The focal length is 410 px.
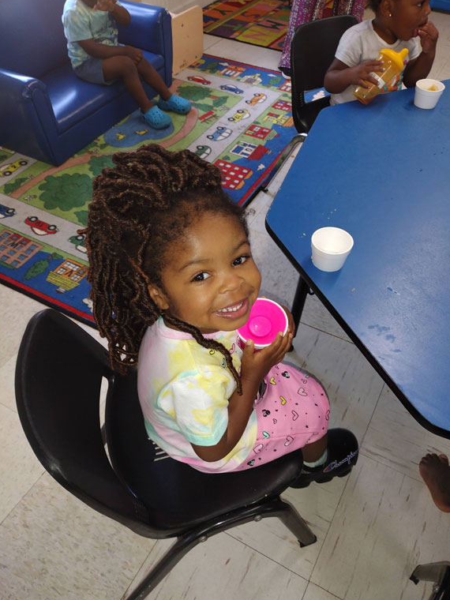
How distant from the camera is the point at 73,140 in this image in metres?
2.73

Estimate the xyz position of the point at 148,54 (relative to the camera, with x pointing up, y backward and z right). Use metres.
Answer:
(1.81, -3.07, -0.57)

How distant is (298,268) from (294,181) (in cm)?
37

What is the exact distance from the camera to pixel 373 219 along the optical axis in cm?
119

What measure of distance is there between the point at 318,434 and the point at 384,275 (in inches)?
18.0

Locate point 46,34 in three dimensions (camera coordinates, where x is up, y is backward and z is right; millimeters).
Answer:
(1738, -2740, -1169)

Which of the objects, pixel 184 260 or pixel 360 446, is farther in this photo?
pixel 360 446

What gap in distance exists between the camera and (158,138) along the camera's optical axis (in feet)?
9.66

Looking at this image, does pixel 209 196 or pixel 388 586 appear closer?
pixel 209 196

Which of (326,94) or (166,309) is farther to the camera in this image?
(326,94)

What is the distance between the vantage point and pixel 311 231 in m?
1.15

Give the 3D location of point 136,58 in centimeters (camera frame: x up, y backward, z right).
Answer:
(167, -289, -61)

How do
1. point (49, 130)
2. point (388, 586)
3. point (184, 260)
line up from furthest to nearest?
point (49, 130) > point (388, 586) > point (184, 260)

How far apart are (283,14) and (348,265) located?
4561 millimetres

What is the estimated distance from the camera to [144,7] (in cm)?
297

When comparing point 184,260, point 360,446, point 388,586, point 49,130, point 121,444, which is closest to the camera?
point 184,260

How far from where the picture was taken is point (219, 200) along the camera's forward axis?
82cm

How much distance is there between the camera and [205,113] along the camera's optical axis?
319 centimetres

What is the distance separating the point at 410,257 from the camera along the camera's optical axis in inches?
43.0

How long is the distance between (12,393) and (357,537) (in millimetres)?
1431

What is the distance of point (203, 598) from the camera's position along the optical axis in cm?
127

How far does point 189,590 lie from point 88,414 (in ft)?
2.53

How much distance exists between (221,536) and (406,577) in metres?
0.60
